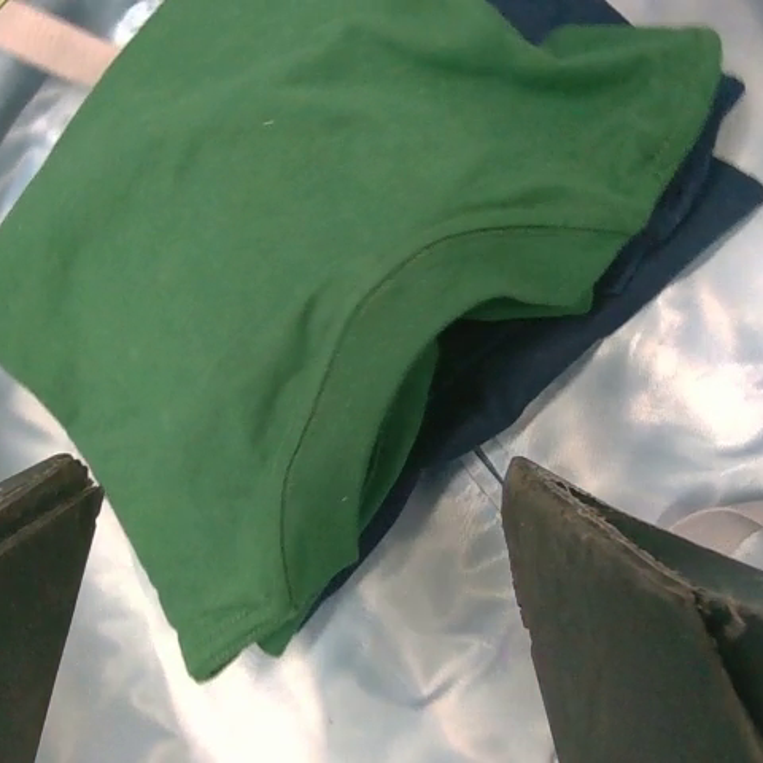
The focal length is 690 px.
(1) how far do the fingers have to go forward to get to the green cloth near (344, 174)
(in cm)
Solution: 13.0
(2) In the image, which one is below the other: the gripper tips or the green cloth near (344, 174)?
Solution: the gripper tips
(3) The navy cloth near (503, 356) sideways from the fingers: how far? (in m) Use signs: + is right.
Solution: 0.073
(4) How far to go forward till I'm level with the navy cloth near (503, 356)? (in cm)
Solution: 8.8
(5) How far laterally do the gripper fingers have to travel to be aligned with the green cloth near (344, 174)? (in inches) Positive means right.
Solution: 0.6
